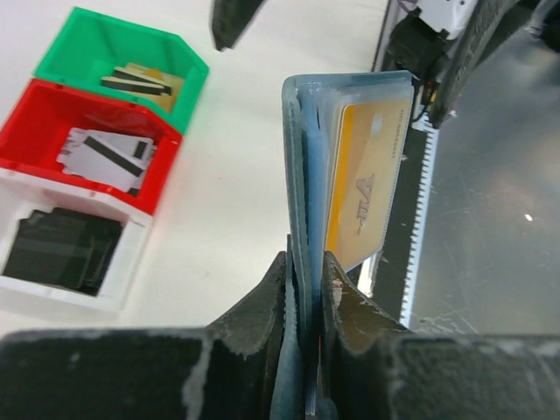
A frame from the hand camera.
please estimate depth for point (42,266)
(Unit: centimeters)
45.7
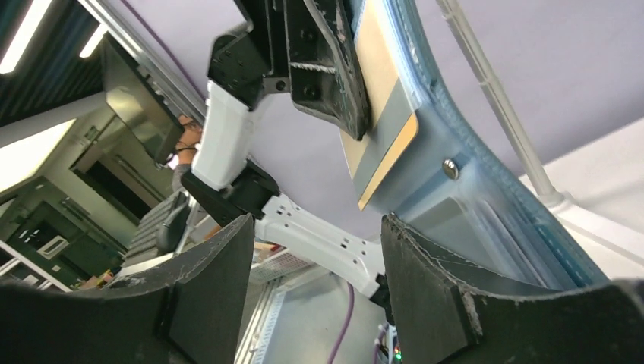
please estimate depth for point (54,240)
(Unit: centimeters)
441.0
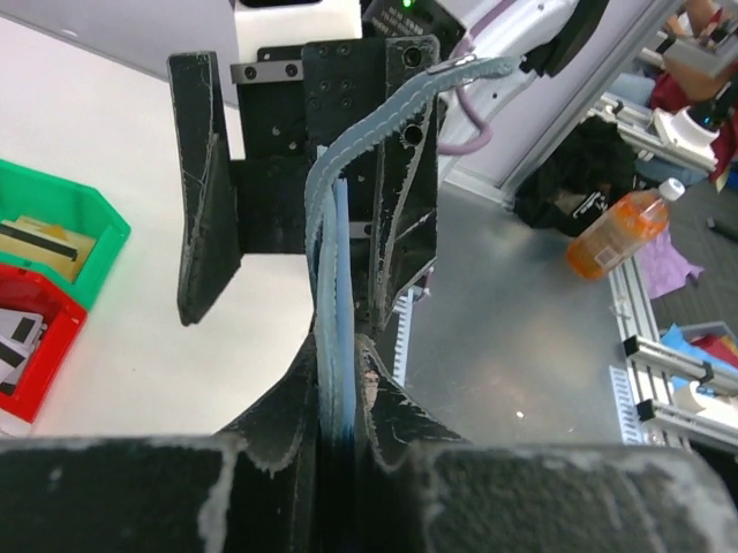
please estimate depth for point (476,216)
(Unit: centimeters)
88.1
